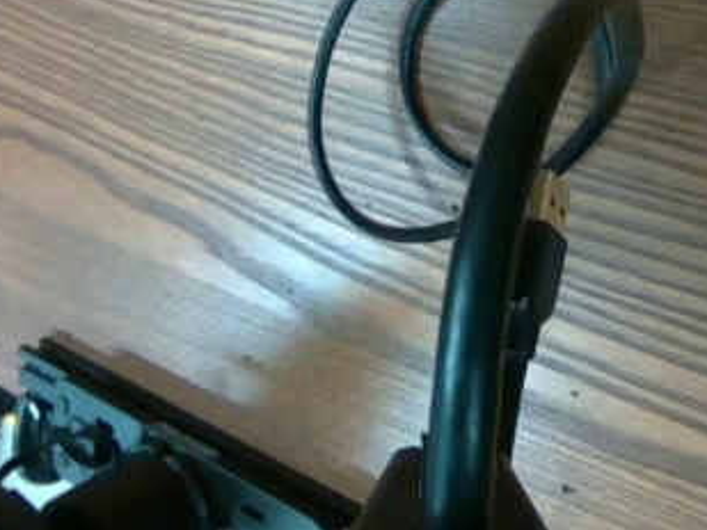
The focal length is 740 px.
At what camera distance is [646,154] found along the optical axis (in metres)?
0.256

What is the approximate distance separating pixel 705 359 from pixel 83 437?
1.134 feet

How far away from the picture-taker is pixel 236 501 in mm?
393

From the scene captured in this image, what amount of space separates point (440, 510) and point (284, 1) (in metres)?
0.300

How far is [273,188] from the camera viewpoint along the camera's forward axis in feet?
1.197

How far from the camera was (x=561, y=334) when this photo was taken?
0.294 m

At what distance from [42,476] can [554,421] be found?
1.117ft

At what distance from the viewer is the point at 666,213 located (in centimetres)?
25.8

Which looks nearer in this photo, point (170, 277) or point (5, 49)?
point (170, 277)

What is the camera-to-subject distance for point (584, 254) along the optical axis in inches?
11.03

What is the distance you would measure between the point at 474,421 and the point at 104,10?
15.30 inches

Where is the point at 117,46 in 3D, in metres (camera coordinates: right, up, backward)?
(-0.123, 0.116, -0.403)

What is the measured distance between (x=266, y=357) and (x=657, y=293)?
206mm

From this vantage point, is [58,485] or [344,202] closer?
[344,202]

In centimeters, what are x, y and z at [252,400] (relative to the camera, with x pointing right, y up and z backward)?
(-5.2, -7.2, -41.0)

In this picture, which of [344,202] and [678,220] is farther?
[344,202]

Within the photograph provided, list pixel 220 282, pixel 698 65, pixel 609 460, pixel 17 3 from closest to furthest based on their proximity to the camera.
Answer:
pixel 698 65 → pixel 609 460 → pixel 220 282 → pixel 17 3

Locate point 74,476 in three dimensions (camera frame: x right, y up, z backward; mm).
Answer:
(-163, -124, -473)

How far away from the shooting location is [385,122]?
0.319 m

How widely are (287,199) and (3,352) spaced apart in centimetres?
28.7

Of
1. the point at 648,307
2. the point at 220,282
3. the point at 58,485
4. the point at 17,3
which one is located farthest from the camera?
the point at 58,485

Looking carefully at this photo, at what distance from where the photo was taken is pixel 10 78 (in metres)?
0.464

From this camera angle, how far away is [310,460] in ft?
1.299
